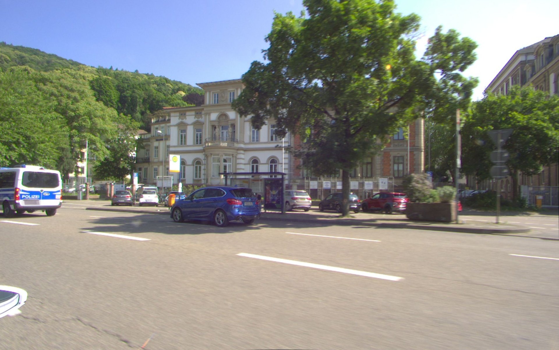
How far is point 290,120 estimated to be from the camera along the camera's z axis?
1817 centimetres

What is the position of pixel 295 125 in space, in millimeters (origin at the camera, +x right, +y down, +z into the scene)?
(1042, -3480, 18776)

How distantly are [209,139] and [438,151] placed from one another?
189 feet

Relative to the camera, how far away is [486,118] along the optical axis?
23907 millimetres

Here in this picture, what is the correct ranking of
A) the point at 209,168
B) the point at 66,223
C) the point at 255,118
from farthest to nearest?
the point at 209,168, the point at 255,118, the point at 66,223

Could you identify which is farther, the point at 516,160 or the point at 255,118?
the point at 516,160

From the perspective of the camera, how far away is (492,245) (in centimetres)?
760

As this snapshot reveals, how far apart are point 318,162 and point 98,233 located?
33.3 ft

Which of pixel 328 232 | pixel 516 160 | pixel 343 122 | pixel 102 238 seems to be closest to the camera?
pixel 102 238

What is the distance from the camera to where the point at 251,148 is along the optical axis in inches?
1440

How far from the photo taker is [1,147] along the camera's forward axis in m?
28.2

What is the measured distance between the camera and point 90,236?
26.7 ft

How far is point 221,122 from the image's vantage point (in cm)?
3754

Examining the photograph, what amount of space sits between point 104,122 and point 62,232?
50.1 m

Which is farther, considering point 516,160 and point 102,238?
point 516,160

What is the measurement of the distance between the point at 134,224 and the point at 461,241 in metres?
11.3

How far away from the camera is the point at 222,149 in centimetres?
3484

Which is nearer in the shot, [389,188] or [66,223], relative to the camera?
[66,223]

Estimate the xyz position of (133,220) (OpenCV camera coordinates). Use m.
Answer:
(-6.61, 1.74, 12.87)

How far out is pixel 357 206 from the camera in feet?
68.0

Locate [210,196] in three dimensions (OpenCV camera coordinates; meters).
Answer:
(-2.84, 0.63, 11.68)

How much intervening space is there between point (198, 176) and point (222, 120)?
7973 millimetres

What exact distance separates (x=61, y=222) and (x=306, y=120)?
47.0ft
